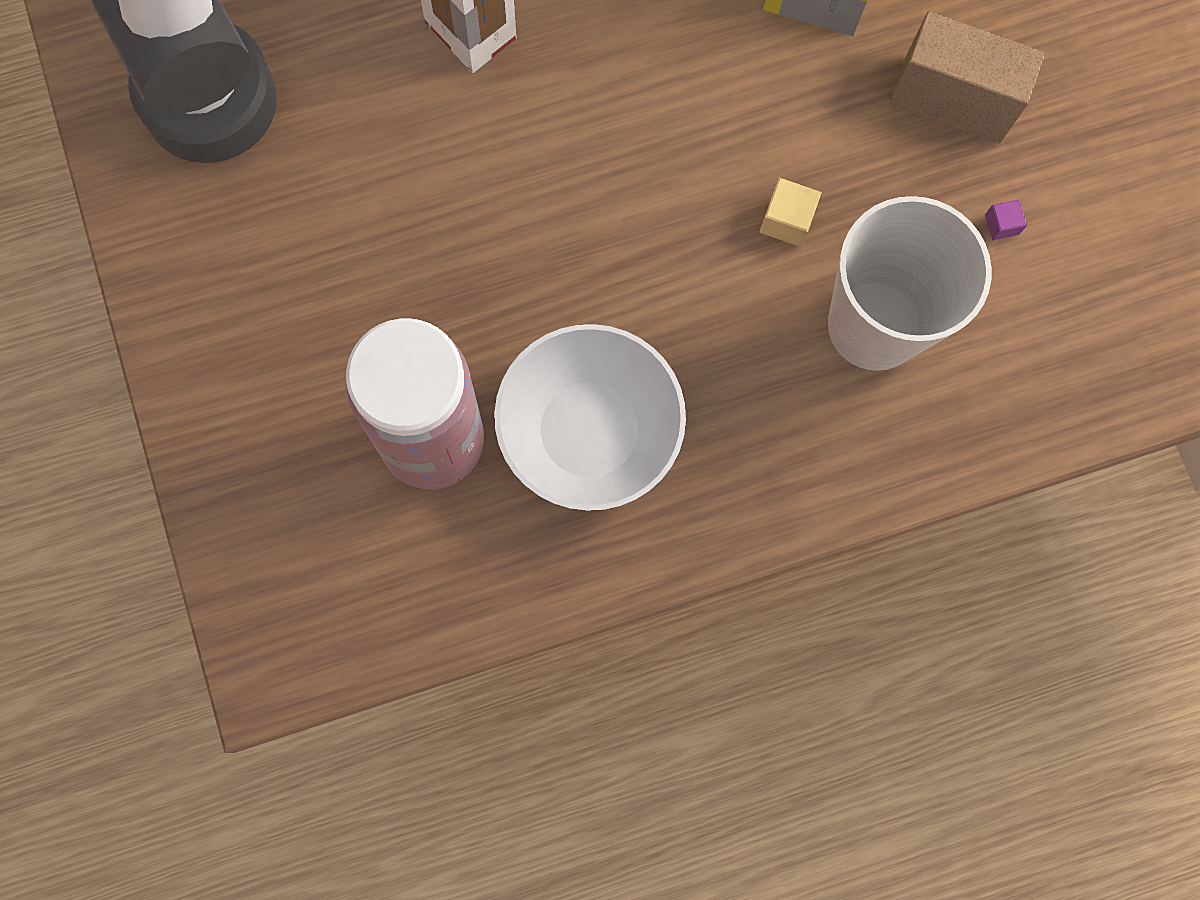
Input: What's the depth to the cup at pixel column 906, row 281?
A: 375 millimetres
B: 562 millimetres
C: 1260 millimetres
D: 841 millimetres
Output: D
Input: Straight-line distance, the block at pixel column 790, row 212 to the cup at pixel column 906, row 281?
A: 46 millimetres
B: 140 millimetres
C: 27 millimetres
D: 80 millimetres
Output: D
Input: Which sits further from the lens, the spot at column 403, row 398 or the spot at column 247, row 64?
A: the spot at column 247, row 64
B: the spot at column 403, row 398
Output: A
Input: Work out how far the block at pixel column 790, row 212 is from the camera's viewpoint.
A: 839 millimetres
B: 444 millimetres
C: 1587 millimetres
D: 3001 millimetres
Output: A
